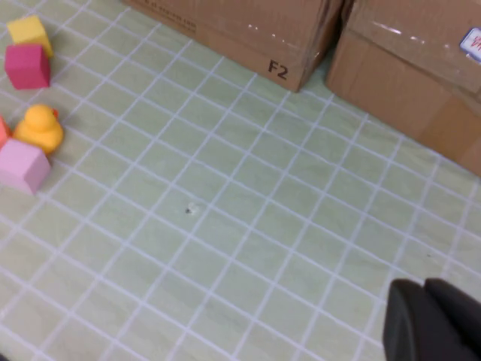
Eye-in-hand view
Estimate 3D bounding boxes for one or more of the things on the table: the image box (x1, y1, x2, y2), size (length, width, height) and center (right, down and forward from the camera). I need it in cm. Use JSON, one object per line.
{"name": "yellow rubber duck", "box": [13, 105, 64, 154], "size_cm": [4.3, 3.5, 4.1], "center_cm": [-20.5, -5.2, 47.0]}
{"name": "pink cube", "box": [5, 44, 50, 89], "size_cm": [4.2, 3.3, 3.6], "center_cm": [-23.3, -12.3, 51.1]}
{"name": "yellow cube", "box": [7, 15, 53, 57], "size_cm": [3.7, 3.7, 3.4], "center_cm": [-24.2, -16.1, 53.4]}

